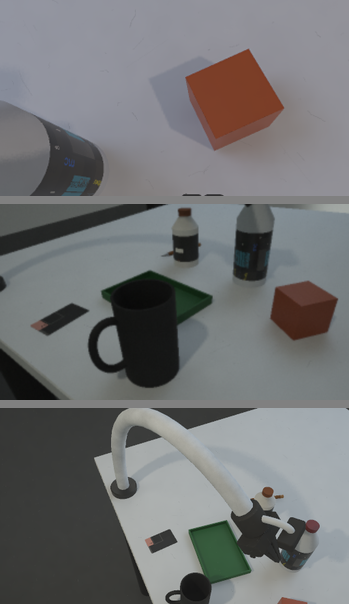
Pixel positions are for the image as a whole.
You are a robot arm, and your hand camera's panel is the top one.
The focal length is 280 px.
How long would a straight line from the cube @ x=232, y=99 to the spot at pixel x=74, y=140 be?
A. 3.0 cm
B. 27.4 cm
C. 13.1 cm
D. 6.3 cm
C
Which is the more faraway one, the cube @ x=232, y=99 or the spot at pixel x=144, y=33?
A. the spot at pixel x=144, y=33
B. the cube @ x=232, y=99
A
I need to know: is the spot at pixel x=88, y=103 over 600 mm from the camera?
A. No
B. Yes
A
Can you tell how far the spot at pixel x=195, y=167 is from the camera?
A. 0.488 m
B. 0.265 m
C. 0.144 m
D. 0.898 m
B
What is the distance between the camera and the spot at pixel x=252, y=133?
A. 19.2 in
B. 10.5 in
B
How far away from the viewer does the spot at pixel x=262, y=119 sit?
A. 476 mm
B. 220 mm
B
